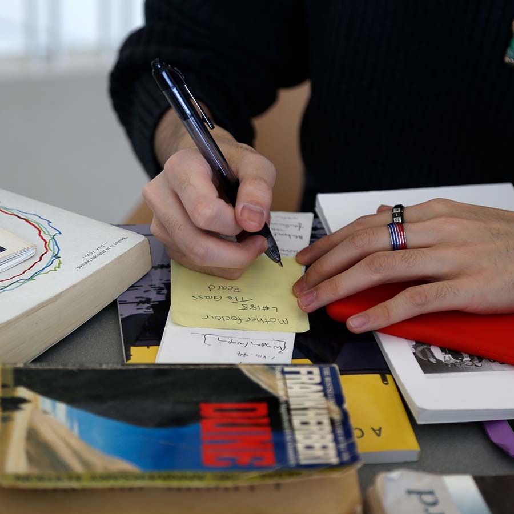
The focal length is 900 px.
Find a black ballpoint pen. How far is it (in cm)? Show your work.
Location: (203, 137)
Endpoints: (155, 59), (280, 264)
Apparent size = sqrt((280 - 155)^2 + (264 - 59)^2) = 240 px
Physical size: about 13.9 cm
Distance = focal length * physical size / apparent size = 900 * 13.9 / 240 = 52.1 cm
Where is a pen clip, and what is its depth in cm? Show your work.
Location: (199, 106)
Endpoints: (175, 68), (212, 129)
Apparent size = sqrt((212 - 175)^2 + (129 - 68)^2) = 71 px
Physical size: about 4.2 cm
Distance = focal length * physical size / apparent size = 900 * 4.2 / 71 = 53.2 cm
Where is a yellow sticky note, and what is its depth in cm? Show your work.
Location: (239, 298)
Endpoints: (171, 297), (296, 298)
Apparent size = sqrt((296 - 171)^2 + (298 - 297)^2) = 125 px
Physical size: about 7.2 cm
Distance = focal length * physical size / apparent size = 900 * 7.2 / 125 = 51.8 cm
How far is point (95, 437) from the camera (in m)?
0.391
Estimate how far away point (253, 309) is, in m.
0.511
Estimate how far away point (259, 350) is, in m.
0.484
